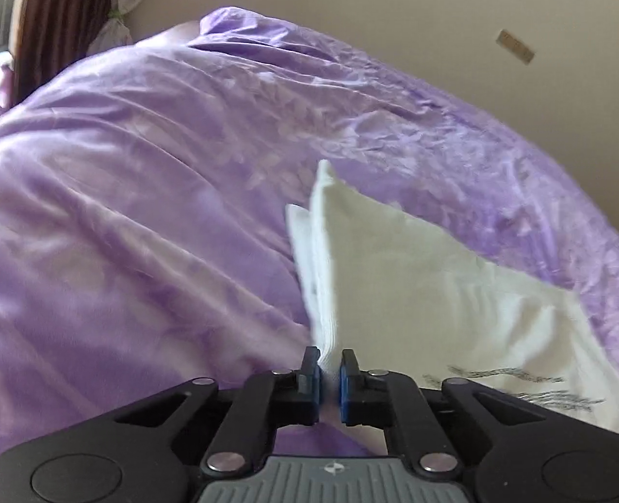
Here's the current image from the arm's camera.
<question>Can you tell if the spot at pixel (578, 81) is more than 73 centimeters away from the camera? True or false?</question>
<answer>true</answer>
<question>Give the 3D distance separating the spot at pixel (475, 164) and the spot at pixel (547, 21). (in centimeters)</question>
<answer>Close to 161 centimeters.</answer>
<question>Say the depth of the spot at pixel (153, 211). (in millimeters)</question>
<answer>Around 221 millimeters.</answer>
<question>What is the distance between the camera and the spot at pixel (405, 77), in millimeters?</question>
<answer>The spot at pixel (405, 77) sits about 1035 millimeters away.</answer>
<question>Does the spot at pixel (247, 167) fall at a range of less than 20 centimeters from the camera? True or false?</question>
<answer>false</answer>
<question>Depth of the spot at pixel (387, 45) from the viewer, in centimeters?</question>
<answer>Close to 162 centimeters.</answer>
